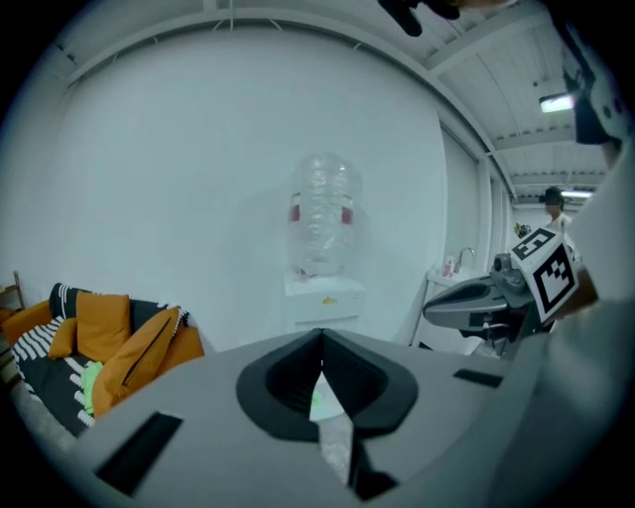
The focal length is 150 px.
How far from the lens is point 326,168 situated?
478 mm

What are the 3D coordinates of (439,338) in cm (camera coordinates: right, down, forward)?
(94.7, 66.5, 88.9)

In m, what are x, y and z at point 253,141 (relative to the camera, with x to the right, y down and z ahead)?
(-0.315, -0.550, 0.591)

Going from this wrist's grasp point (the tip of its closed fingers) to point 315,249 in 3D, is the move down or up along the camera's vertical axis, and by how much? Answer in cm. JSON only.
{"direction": "up", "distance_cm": 7.0}

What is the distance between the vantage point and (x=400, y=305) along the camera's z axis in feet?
3.274

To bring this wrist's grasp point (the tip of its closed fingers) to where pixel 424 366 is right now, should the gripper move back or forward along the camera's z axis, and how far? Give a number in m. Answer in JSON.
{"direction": "back", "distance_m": 0.062}

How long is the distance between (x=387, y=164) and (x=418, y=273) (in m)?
0.814

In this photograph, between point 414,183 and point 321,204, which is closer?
point 321,204

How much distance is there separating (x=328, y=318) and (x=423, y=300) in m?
1.042

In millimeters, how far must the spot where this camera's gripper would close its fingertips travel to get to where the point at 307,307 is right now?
376

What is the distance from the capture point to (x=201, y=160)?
0.531 metres

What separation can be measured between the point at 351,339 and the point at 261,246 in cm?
65.4

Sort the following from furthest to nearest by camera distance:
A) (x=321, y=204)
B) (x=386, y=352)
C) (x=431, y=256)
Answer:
(x=431, y=256) > (x=321, y=204) > (x=386, y=352)

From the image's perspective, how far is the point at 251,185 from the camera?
0.622 metres

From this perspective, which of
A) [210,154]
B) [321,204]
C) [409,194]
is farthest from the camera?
[409,194]

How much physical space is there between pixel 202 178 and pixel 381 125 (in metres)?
1.114

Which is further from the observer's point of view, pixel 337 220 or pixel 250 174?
pixel 250 174

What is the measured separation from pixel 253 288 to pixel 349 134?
100.0 cm

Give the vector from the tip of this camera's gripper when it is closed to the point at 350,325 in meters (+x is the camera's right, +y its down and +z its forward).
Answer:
(0.118, 0.227, 0.433)

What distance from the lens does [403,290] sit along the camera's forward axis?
98.6cm

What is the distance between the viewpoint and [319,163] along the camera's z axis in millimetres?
473

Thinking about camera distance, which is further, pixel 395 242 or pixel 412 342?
pixel 412 342

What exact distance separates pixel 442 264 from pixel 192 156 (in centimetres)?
187.2

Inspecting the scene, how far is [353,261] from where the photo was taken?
832 mm

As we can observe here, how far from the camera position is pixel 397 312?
0.998 m

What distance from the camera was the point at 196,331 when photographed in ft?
1.994

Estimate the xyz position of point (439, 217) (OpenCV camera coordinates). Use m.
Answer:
(1.007, -0.305, 1.030)
